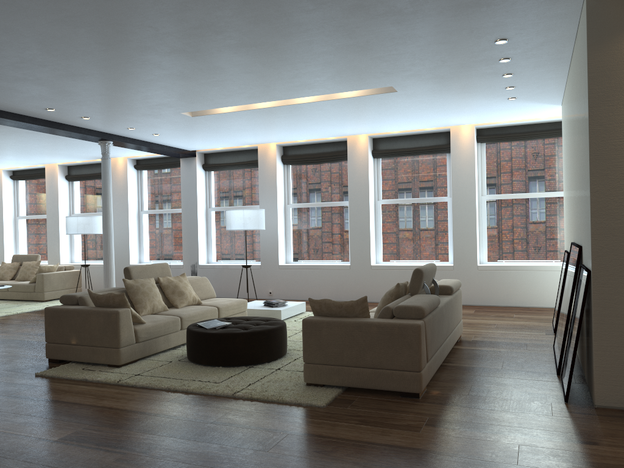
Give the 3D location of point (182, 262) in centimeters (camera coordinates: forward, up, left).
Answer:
(1168, -61, 280)

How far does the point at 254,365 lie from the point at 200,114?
3.98 metres

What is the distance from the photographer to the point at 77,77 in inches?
224

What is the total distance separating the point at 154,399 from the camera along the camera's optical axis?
4.34m

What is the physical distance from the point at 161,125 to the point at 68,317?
373 cm

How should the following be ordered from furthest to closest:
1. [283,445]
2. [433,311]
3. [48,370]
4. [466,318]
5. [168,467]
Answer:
1. [466,318]
2. [48,370]
3. [433,311]
4. [283,445]
5. [168,467]

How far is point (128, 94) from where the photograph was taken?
6.41 meters

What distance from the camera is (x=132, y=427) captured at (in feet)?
12.2

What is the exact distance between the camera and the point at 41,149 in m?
10.3

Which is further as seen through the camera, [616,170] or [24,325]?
[24,325]

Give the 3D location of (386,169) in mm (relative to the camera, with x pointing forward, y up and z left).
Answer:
(9970, 1186, -1366)

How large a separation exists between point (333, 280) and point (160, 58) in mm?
5778

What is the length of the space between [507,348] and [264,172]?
6.09 meters

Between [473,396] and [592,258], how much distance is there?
4.50 feet

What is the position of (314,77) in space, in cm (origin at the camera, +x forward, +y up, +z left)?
(589, 171, -2)

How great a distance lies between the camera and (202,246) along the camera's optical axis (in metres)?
11.2

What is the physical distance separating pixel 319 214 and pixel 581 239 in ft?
20.2

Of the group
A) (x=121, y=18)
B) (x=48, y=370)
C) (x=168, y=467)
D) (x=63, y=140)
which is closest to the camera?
(x=168, y=467)

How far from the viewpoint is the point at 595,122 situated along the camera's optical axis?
3882 mm

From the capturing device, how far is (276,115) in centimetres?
779

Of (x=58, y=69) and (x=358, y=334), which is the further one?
(x=58, y=69)

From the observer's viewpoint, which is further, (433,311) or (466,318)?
(466,318)

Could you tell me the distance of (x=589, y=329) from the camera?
416cm
